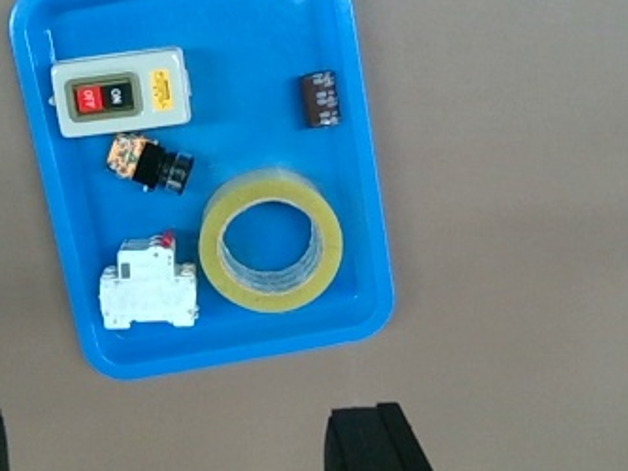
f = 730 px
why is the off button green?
it's actually red, not green
Camera-to-point at (470,61) range (millimetres)?
611 millimeters
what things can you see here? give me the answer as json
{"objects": ["blue tray", "on/off switch box", "roll of tape", "small dark cylinder", "black knob switch", "white circuit breaker", "black gripper fingers"]}
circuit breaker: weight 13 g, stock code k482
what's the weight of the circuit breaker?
the circuit breaker weighs 13 g.
Compared with the blue tray located at (91,215), is the point at (76,66) farther from the camera? (Y/N)
N
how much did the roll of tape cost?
can't tell from the photo
Depth reading at the point at (78,238) (millimetres)?
579 millimeters
